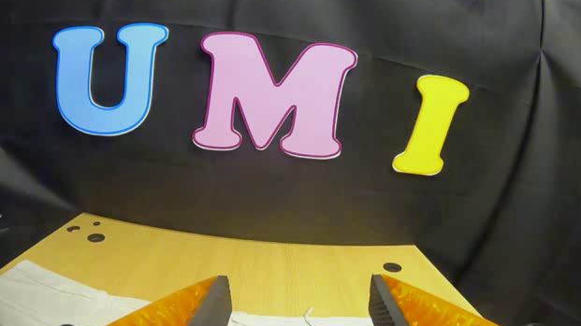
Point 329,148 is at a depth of 66.1 cm.
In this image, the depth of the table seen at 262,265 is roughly 66.1 cm.
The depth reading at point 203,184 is 67.8 cm.
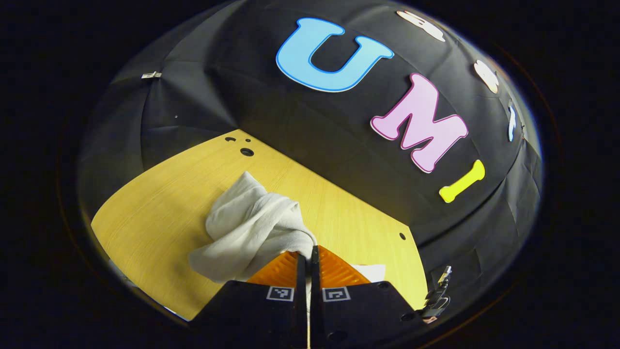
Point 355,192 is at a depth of 66.7 cm.
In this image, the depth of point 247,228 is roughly 13.9 cm.
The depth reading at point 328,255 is 11.0 cm.
